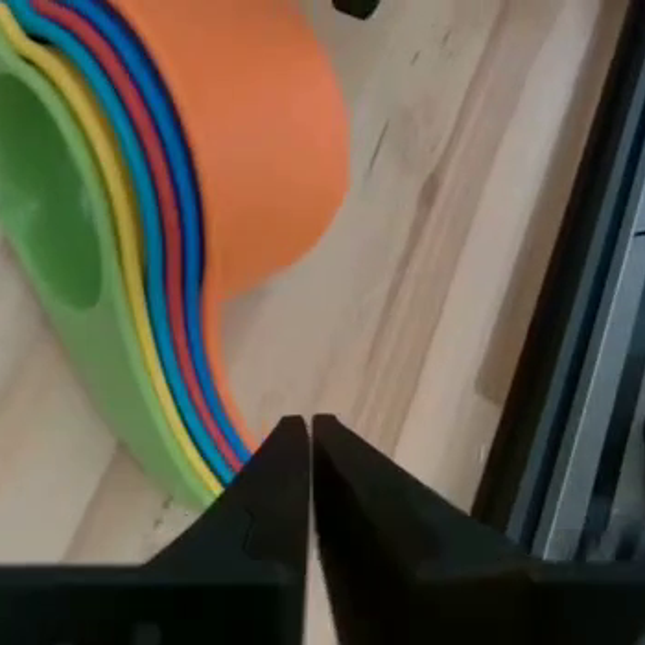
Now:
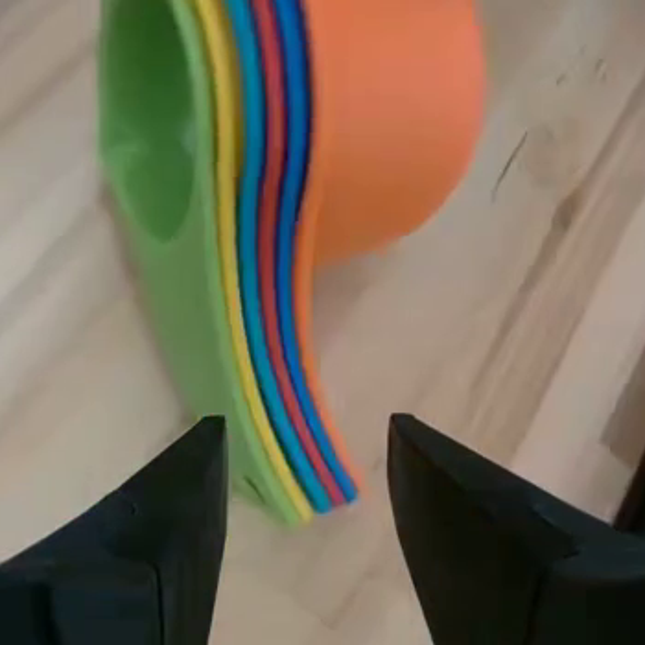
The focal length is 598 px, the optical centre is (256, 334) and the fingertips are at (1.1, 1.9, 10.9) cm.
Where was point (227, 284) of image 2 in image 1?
[144, 347]
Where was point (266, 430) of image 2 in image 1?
[188, 446]
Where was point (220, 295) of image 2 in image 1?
[138, 357]
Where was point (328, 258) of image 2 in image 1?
[231, 291]
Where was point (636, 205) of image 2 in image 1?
[487, 173]
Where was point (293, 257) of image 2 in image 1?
[201, 316]
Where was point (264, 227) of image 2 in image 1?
[172, 300]
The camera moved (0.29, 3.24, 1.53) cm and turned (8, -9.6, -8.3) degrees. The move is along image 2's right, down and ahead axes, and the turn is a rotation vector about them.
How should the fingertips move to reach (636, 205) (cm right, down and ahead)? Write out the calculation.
In image 1: (487, 173)
Lens distortion: small
With the camera's turn undone = (487, 173) rotated by (-8, 9.6, 8.3) degrees = (620, 294)
Shift in y = 294 - 205 = 89 px
Pixels from centre = 294 - 334 = -40 px
Depth = (focal length * move down - pixels from centre * move ahead) / shift = (598 * 3.24 - (-40) * 1.53) / 89 = (1937.52 - (-61.2)) / 89 = 1998.72 / 89 = 22.5 cm
Right of the camera: about 14.5 cm
Down from the camera: about -4.9 cm
Offset = (right, down, depth) - fingertips = (14.5, -4.9, 22.5) - (1.1, 1.9, 10.9) = (13.4, -6.8, 11.6) cm
Would the fingertips close on that exact spot? no
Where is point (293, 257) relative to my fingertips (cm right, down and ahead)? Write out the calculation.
In image 1: (201, 316)
Lens distortion: small
With the camera's turn undone = (201, 316) rotated by (-8, 9.6, 8.3) degrees = (298, 399)
Shift in y = 399 - 257 = 142 px
Pixels from centre = 399 - 334 = 65 px
Depth = (focal length * move down - pixels from centre * move ahead) / shift = (598 * 3.24 - 65 * 1.53) / 142 = (1937.52 - 99.45) / 142 = 1838.07 / 142 = 12.9 cm
Right of the camera = (x - centre x) * depth / focal length = (293 - 256) * 12.9 / 598 = 0.8 cm
Down from the camera = (y - centre y) * depth / focal length = (257 - 334) * 12.9 / 598 = -1.7 cm
Offset = (right, down, depth) - fingertips = (0.8, -1.7, 12.9) - (1.1, 1.9, 10.9) = (-0.3, -3.6, 2.0) cm
Would the fingertips close on that exact spot? no
